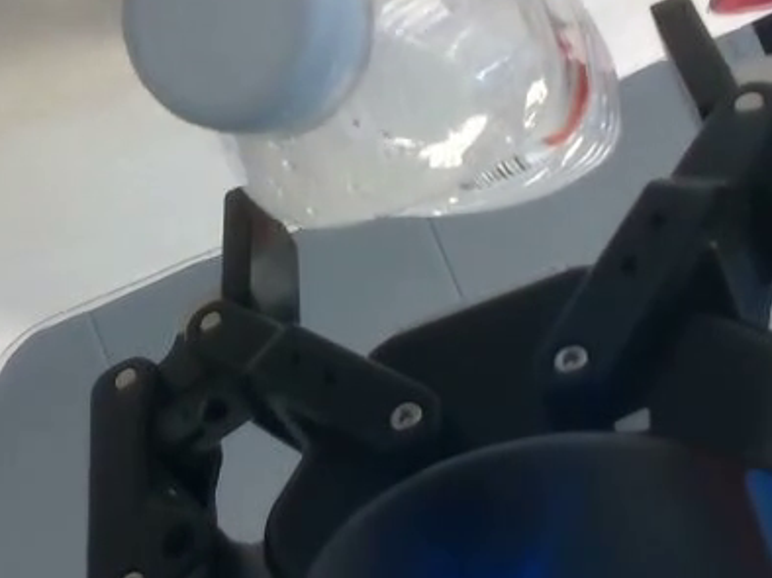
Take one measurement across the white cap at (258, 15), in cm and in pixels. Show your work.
Physical size ≈ 3.6 cm
Opposite edges: (124, 15), (371, 15)
Size in the image = 371 - 124 = 247 px
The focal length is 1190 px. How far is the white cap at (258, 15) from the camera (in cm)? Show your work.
Depth = focal length * physical size / size in the image = 1190 * 3.6 / 247 = 17.3 cm
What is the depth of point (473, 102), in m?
0.205
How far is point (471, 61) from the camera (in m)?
0.204
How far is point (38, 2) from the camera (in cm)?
21.5
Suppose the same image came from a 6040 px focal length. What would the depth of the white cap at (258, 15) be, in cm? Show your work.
Depth = focal length * physical size / size in the image = 6040 * 3.6 / 247 = 88.0 cm
